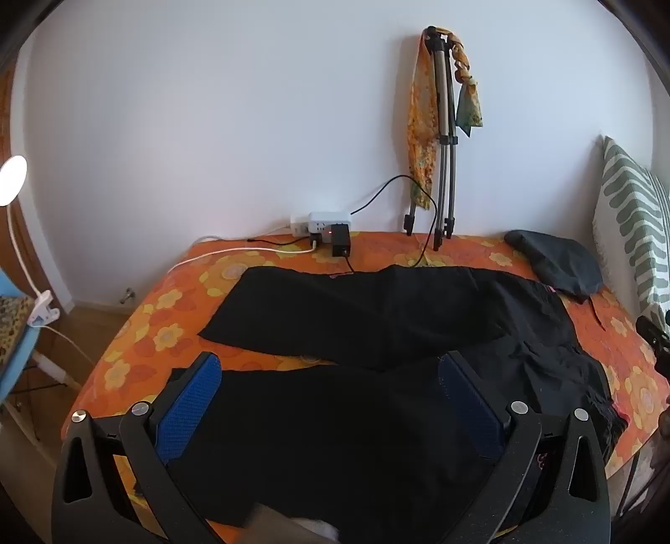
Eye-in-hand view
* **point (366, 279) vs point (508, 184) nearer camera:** point (366, 279)
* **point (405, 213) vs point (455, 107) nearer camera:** point (455, 107)
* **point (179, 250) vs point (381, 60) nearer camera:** point (381, 60)
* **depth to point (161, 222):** 0.663 metres
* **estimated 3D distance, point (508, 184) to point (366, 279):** 0.480 metres
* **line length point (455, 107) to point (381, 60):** 0.189 metres
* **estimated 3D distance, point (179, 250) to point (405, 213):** 0.677 metres
